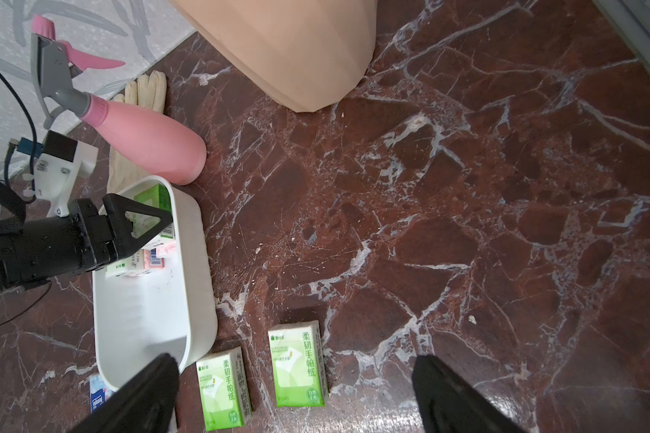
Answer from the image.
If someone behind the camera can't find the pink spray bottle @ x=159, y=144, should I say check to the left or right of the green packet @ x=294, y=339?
left
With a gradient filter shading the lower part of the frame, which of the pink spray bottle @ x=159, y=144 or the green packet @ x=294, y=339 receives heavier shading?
the green packet
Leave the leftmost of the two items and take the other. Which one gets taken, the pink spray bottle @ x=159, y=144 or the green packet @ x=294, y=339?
the green packet
